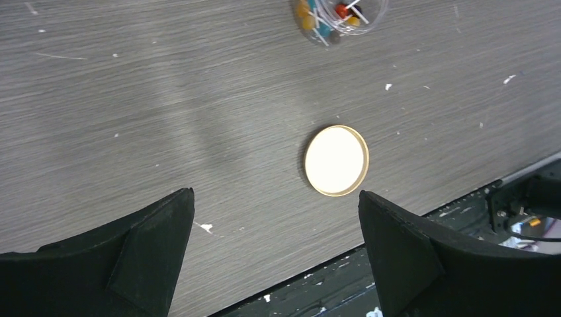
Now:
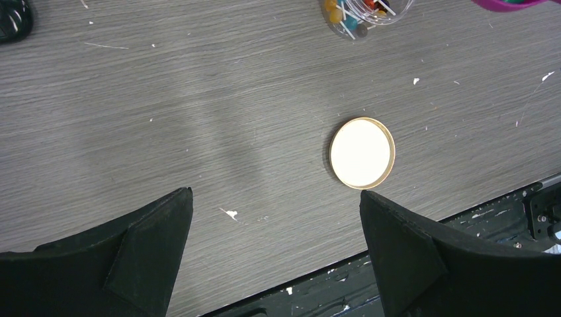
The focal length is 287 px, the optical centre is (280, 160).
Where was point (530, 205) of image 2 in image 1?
[492, 201]
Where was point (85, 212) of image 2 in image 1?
[48, 236]
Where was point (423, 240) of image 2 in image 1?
on the gripper
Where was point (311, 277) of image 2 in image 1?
[289, 283]
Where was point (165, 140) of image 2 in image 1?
[132, 156]
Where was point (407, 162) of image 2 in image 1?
[379, 166]
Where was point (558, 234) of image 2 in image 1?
[513, 226]
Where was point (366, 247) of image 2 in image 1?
[340, 251]
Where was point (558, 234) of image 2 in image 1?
[513, 227]
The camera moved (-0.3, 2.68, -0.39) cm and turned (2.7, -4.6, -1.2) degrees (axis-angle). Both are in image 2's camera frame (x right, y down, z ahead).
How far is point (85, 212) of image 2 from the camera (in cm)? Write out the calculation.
In image 1: (48, 236)
Lens distortion: small
With the camera's turn undone = (48, 236) rotated by (-2.7, 4.6, 1.2) degrees = (80, 241)
Parallax in y = 241 - 212 = 29 px
Pixels from centre = 241 - 160 = 81 px
Depth = (focal length * move down - pixels from centre * move ahead) / parallax = (287 * 2.68 - 81 * (-0.39)) / 29 = (769.16 - (-31.59)) / 29 = 800.75 / 29 = 27.6 cm
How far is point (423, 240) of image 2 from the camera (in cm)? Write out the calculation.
In image 1: it moves with the camera, so can't triangulate
Depth by eye: about 8.3 cm
